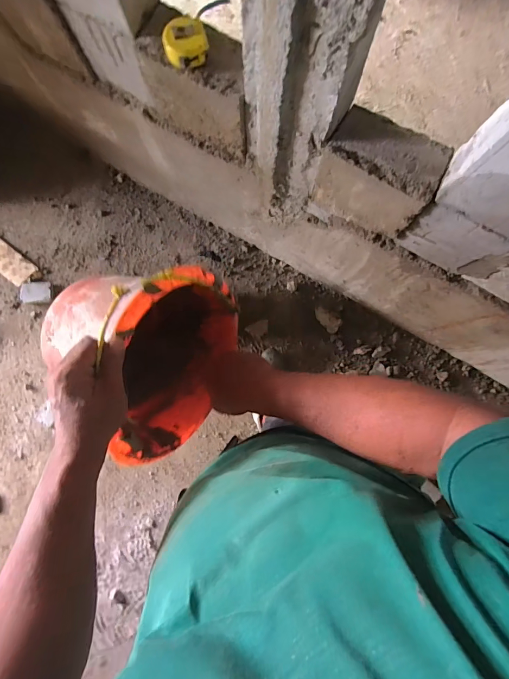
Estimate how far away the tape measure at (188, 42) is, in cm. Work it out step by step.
Edges: (183, 16), (183, 69)
Real size: about 9.5 cm
Size in pixels = 69 - 16 = 53 px
Focal length: about 350 px
Distance = focal length * real size / size in pixels = 350 * 9.5 / 53 = 62.7 cm
